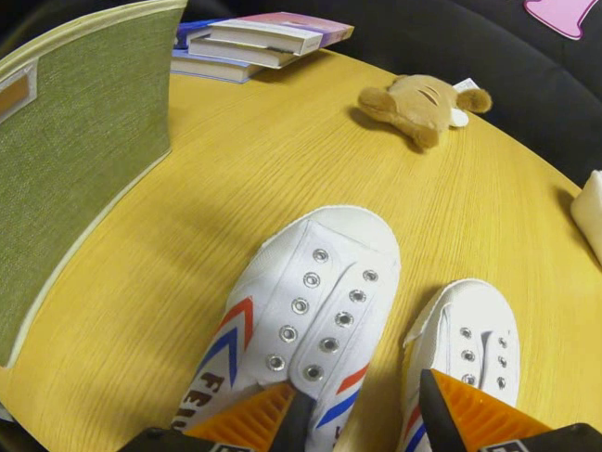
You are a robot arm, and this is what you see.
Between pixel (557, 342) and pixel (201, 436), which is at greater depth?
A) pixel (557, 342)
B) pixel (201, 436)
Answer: A)
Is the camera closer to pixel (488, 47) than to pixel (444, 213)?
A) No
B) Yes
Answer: A)
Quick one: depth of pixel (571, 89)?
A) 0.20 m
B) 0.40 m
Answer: B)
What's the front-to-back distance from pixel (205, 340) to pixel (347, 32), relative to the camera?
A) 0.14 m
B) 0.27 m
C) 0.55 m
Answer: B)
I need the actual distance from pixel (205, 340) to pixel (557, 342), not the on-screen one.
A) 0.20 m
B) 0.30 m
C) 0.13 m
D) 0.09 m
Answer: B)
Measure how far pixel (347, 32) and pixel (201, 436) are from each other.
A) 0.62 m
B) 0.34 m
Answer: A)
